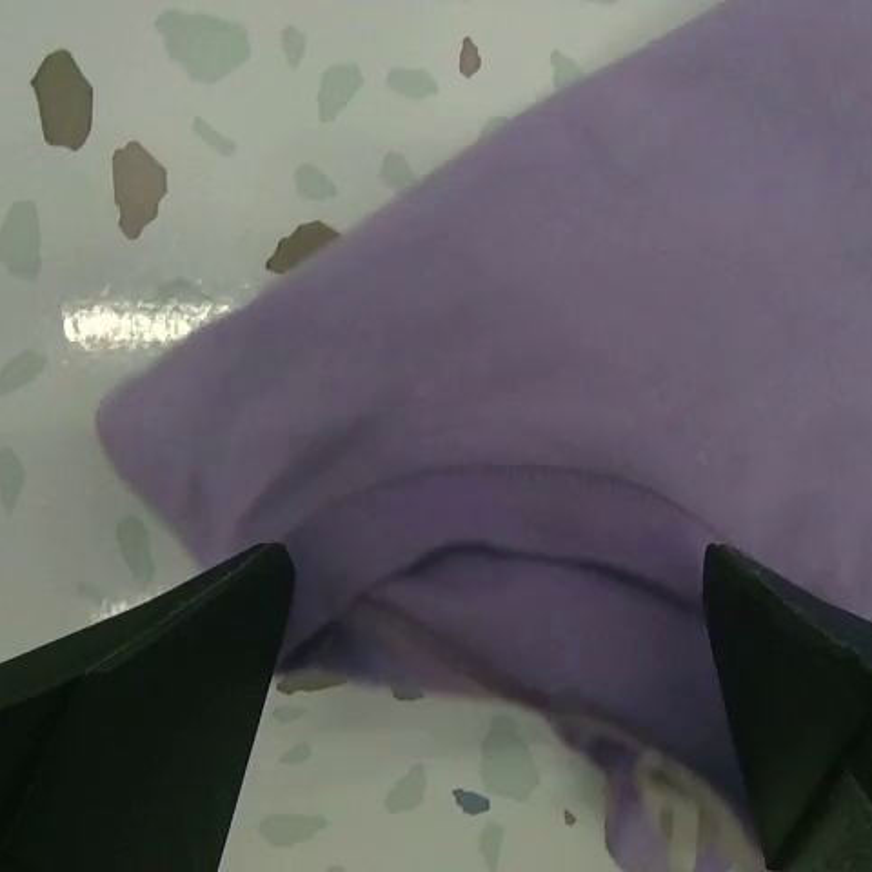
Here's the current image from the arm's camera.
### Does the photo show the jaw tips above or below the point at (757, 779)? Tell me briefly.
The jaw tips appear above the point at (757, 779) in the photo.

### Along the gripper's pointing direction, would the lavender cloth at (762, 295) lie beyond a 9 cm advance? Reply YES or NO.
NO

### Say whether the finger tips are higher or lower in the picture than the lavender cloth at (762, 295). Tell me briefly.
In the picture, the finger tips appear lower than the lavender cloth at (762, 295).

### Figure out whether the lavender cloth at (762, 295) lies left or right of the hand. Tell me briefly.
From what I can see, right.

